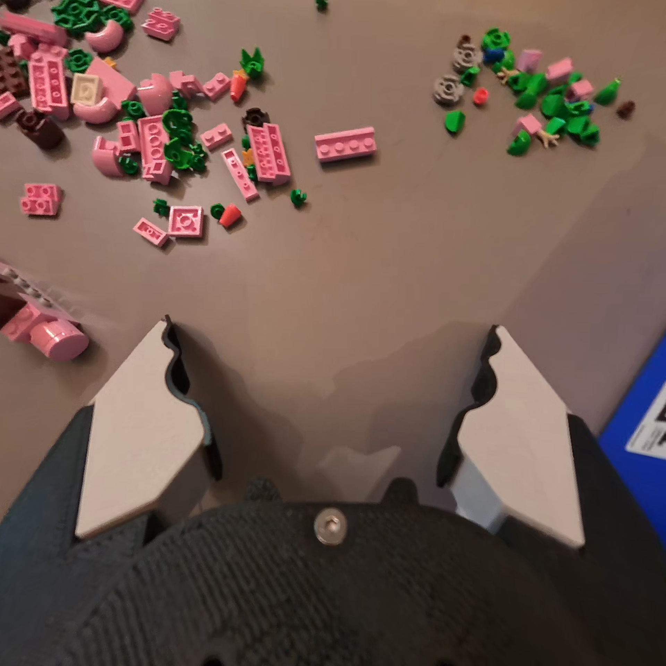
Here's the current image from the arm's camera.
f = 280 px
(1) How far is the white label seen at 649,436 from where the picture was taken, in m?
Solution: 0.112
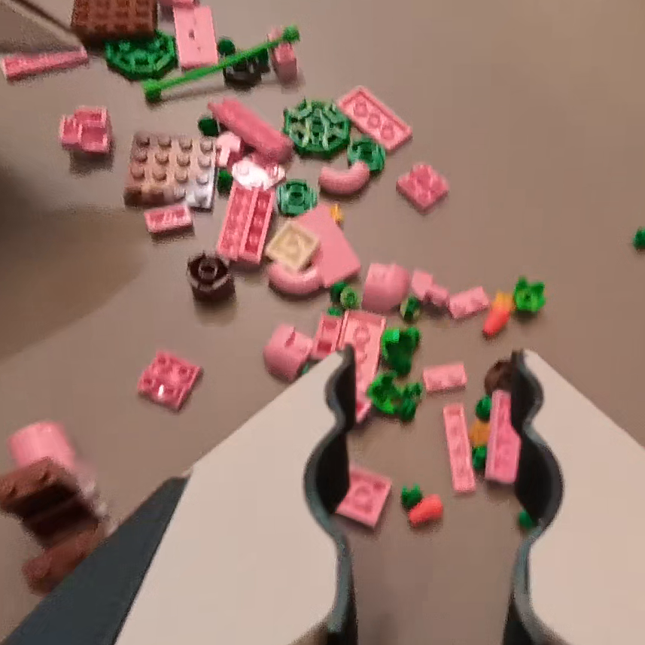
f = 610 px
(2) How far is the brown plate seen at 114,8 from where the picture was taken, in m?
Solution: 0.298
